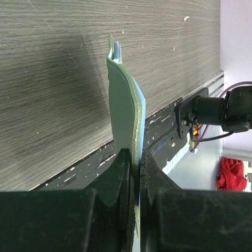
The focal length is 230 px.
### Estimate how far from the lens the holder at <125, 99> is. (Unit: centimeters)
13.5 centimetres

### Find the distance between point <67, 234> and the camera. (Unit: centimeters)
3.0 centimetres

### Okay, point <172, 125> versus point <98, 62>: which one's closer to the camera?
point <98, 62>

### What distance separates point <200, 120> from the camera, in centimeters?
49.4 centimetres

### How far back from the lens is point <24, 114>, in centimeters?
19.4 centimetres

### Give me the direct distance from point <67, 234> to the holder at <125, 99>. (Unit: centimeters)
11.0 centimetres

